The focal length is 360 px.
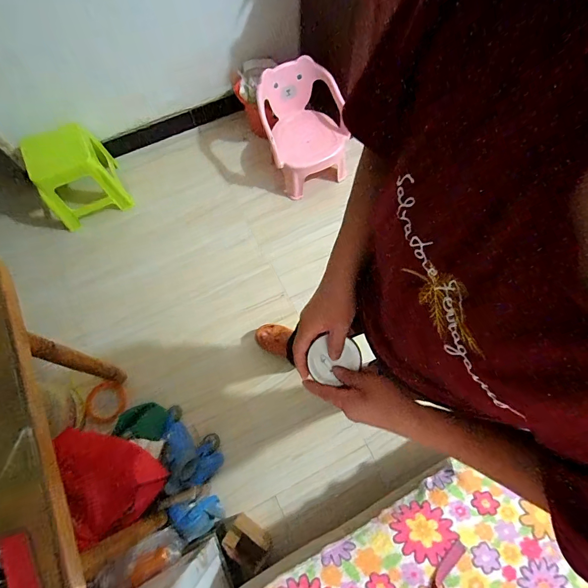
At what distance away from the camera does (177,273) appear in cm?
148.9

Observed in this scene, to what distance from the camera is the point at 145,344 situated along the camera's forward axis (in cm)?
134.5

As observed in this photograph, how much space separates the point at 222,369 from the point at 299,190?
82.7 centimetres

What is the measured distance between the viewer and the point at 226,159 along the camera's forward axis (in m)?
1.684

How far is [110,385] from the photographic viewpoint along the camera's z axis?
127.6 centimetres

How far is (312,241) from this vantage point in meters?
1.513

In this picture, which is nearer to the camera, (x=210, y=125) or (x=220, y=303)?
(x=220, y=303)

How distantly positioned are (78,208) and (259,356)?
3.303 ft

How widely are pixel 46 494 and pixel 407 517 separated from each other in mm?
735

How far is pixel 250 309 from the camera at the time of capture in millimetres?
1419

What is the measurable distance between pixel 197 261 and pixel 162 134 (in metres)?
0.758

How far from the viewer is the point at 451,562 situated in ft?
2.524

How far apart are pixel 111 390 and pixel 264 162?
1.118m

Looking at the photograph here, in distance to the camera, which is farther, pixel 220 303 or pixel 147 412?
pixel 220 303

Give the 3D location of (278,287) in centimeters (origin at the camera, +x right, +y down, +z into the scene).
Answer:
(-6.1, -2.5, 143.8)

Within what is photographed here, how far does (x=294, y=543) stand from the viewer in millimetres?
1112

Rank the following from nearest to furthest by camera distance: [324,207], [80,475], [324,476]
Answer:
[80,475], [324,476], [324,207]

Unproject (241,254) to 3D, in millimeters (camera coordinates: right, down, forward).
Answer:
(-225, -170, 1522)

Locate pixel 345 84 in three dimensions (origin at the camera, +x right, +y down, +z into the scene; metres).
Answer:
(0.213, -0.865, 1.468)

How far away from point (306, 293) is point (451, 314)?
1149 millimetres

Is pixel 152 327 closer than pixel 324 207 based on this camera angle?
Yes

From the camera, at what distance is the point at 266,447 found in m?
1.248

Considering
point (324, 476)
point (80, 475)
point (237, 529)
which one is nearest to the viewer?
point (80, 475)
